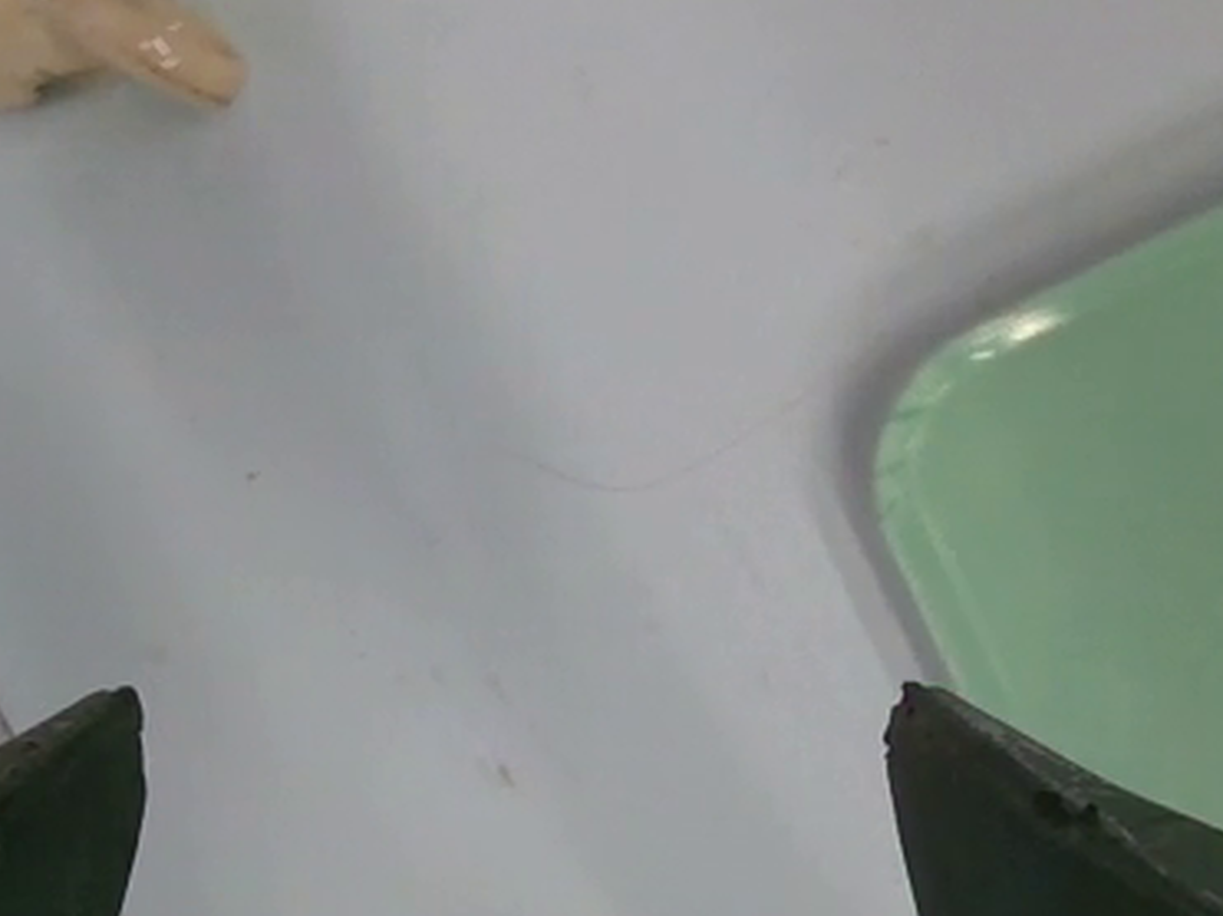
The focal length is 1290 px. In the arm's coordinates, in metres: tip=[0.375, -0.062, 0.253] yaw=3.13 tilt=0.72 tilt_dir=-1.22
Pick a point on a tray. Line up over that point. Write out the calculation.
Tray: pixel (1181, 551)
Going straight down, the gripper lands at: (774, 451)
Error right in the image ≈ 0.110 m
Error up in the image ≈ -0.024 m
Image right, in the arm's axes = (cos(yaw), sin(yaw)) = (cos(3.13), sin(3.13)) = (-1.000, 0.012)
Image up, in the arm's axes = (-sin(yaw), cos(yaw)) = (-0.012, -1.000)
Move = error right × image right + error up × image up = 0.110 × (-1.000, 0.012) + (-0.024) × (-0.012, -1.000) = (-0.110, 0.025) m
New position = tip + move = (0.375, -0.062) + (-0.110, 0.025) = (0.265, -0.037) m
Length of the move = √((-0.110)² + 0.025²) = 0.113 m
Lined up already (within 0.02 m)? 0.113 ≥ 0.02, so no
